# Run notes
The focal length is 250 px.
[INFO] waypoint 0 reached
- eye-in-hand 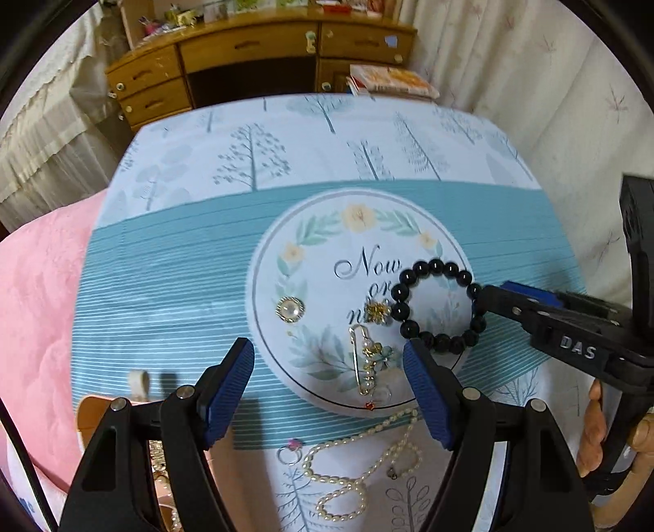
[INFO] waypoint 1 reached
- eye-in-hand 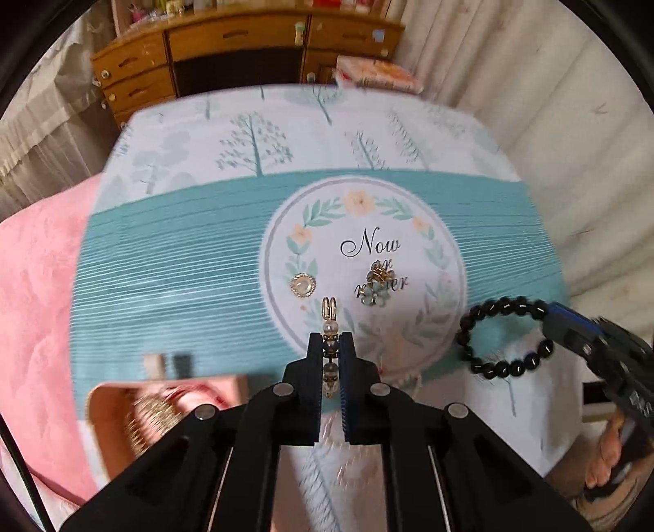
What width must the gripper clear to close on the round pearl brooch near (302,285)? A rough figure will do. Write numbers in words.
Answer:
two centimetres
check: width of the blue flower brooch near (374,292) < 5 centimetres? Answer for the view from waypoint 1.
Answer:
yes
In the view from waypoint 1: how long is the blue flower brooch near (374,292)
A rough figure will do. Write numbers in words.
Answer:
four centimetres
